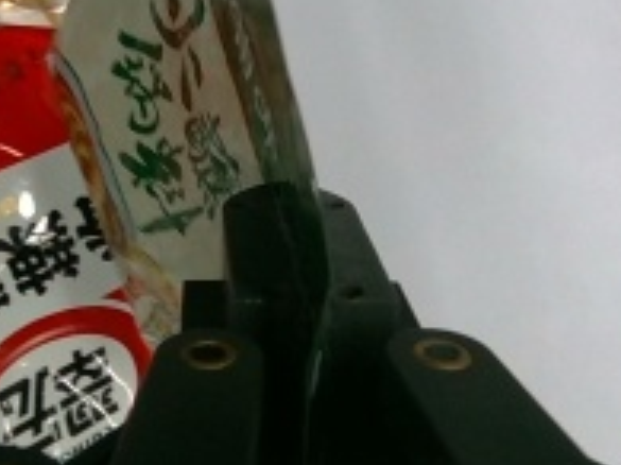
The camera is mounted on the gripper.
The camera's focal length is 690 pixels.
[INFO] farther item, pixel (323, 294) vs pixel (476, 160): Pixel (476, 160).
[INFO] camera depth of pixel (533, 230): 34.9 cm.
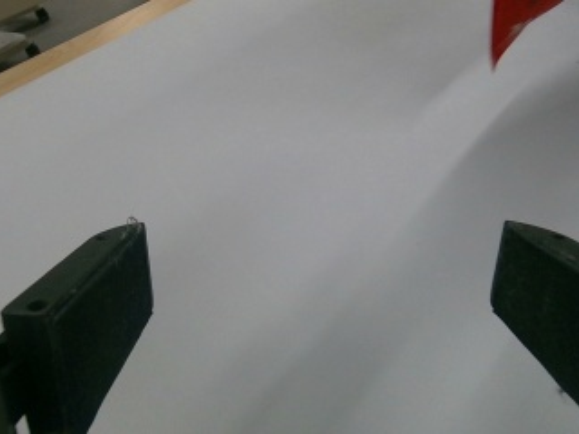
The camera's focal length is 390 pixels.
[INFO] farther item, pixel (304, 263) vs pixel (353, 163): Pixel (353, 163).
[INFO] camera depth of pixel (456, 24): 32.3 cm.
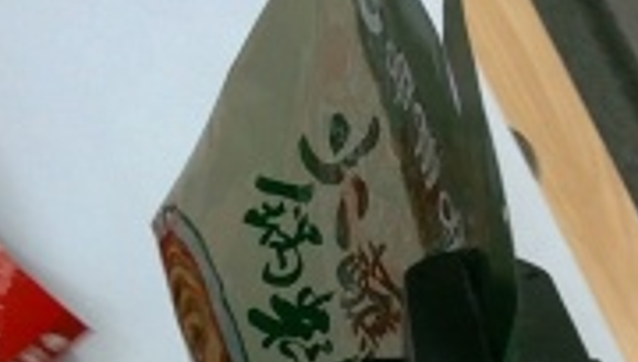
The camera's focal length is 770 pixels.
[INFO] farther item, pixel (437, 186) vs pixel (8, 236): Pixel (8, 236).
[INFO] camera depth of pixel (157, 157): 36.6 cm.
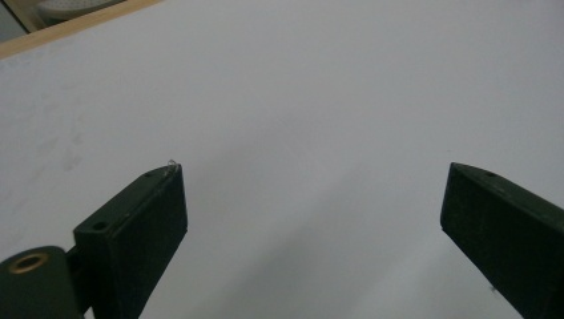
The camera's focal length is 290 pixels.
[INFO] camera depth of pixel (370, 158): 18.3 cm.
